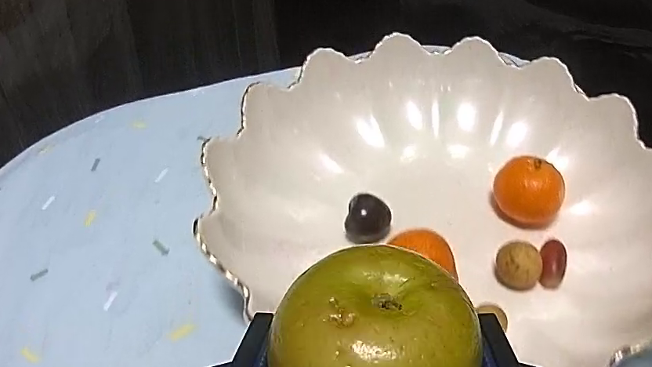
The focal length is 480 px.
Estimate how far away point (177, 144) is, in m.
0.362
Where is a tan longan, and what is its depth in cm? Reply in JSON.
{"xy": [515, 264], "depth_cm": 25.3}
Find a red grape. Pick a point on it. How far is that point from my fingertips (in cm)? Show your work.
Where the fingertips would meet: at (370, 327), depth ≈ 13.1 cm
Red grape: at (555, 260), depth ≈ 26.1 cm
Forward = object depth - fingertip depth = 26.1 - 13.1 = 13.0 cm
Right of the fingertips ≈ 10.6 cm
Down from the fingertips ≈ -0.1 cm
Total distance = √(forward² + right² + down²) = √(13.0² + 10.6² + (-0.1)²) = 16.8 cm
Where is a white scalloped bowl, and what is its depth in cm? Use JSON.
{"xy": [457, 115], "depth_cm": 35.3}
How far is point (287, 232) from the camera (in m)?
0.283
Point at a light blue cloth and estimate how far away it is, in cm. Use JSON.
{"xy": [65, 296], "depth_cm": 25.2}
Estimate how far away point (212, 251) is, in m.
0.208
